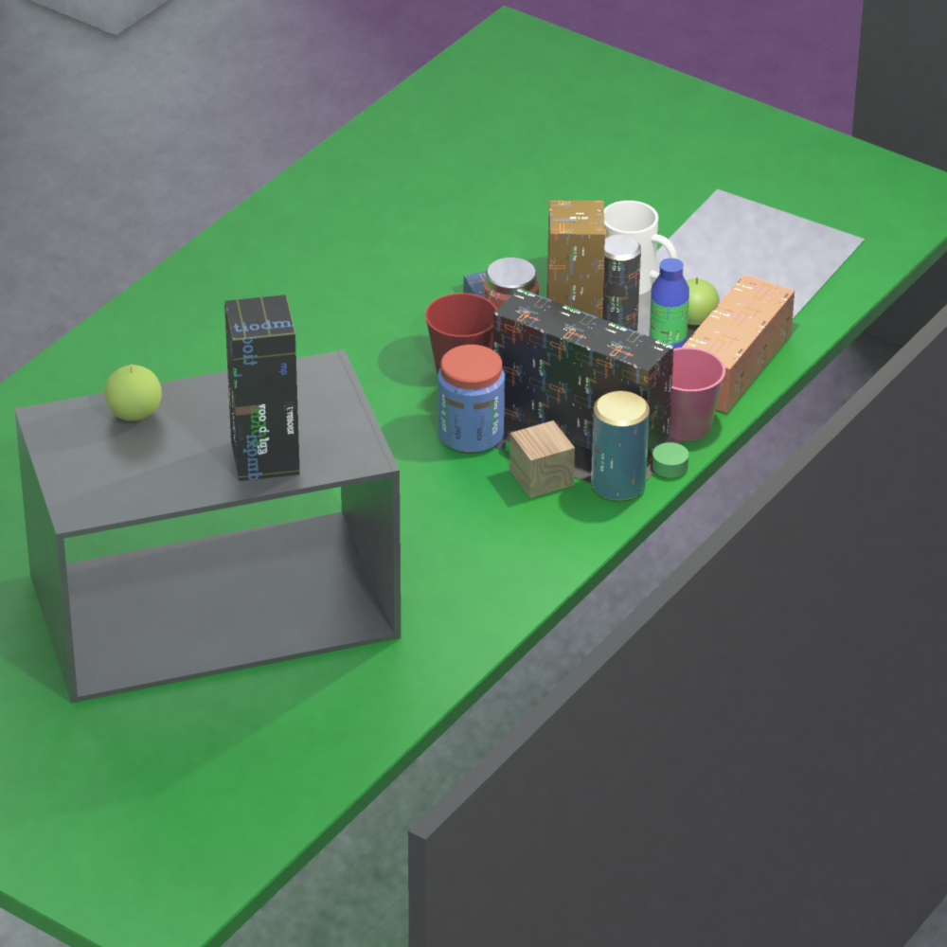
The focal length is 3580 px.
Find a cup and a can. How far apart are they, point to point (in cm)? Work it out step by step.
Cup: at (694, 392), depth ≈ 434.3 cm
Can: at (619, 445), depth ≈ 425.6 cm
Gap in the image plane ≈ 11.4 cm
Depth gap = 434.3 − 425.6 = 8.7 cm
Total distance = √(gap in the image plane² + depth gap²) = √(11.4² + 8.7²) = 14.3 cm
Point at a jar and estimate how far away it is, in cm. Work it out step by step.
Pixel: (471, 399)
Opposite edges: (471, 345), (471, 452)
Size in the image = 452 − 345 = 107 px
Real size ≈ 13.1 cm
Distance = focal length × real size / size in the image = 3580 × 13.1 / 107 = 438.3 cm
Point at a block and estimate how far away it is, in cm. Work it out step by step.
Pixel: (542, 458)
Opposite edges: (532, 426), (551, 491)
Size in the image = √((551 − 532)² + (491 − 426)²) = 68 px
Real size ≈ 8.1 cm
Distance = focal length × real size / size in the image = 3580 × 8.1 / 68 = 426.4 cm
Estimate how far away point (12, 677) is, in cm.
406.8
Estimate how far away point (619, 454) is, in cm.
426.5
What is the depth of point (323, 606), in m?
4.154
